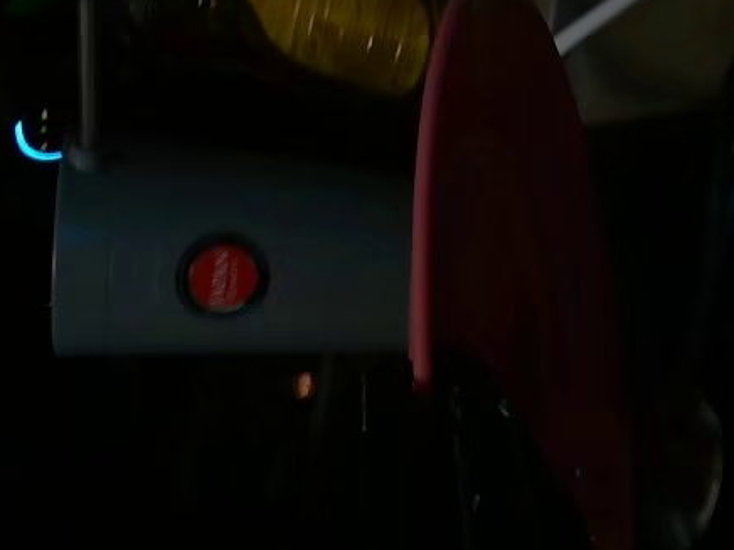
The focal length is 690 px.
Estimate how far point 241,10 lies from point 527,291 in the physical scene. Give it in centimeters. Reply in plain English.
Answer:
The Euclidean distance from point 527,291 to point 241,10 measures 29.6 cm.
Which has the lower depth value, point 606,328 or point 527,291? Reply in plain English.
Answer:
Of the two, point 606,328 and point 527,291, the one nearest the camera is point 527,291.
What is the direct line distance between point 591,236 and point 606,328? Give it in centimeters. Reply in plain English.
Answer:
In the real scene, point 591,236 and point 606,328 are separated by 3.1 cm, point to point.
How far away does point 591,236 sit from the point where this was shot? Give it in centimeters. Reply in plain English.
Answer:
Measured from the camera, point 591,236 is 22.7 cm away.
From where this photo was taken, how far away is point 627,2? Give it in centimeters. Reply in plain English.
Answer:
The camera is separated from point 627,2 by 38.6 cm.
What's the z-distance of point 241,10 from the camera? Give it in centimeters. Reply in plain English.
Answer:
In this image, the depth of point 241,10 is roughly 40.3 cm.
